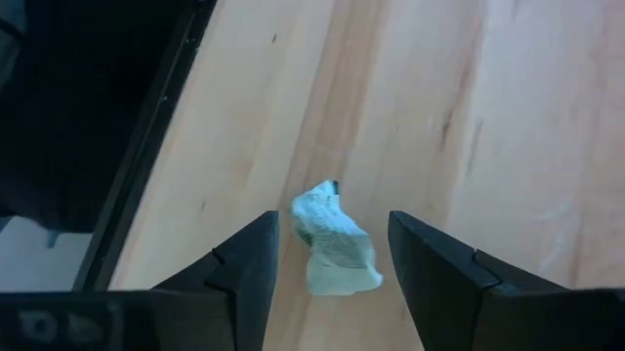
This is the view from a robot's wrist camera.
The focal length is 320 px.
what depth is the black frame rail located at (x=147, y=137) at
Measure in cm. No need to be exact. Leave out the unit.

17

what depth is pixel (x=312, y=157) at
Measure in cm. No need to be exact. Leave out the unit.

14

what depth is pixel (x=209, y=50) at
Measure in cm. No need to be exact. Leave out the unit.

17

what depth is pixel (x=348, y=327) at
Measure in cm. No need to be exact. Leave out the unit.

12

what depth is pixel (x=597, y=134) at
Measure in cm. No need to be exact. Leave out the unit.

12

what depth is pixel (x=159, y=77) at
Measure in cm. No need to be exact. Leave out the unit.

18

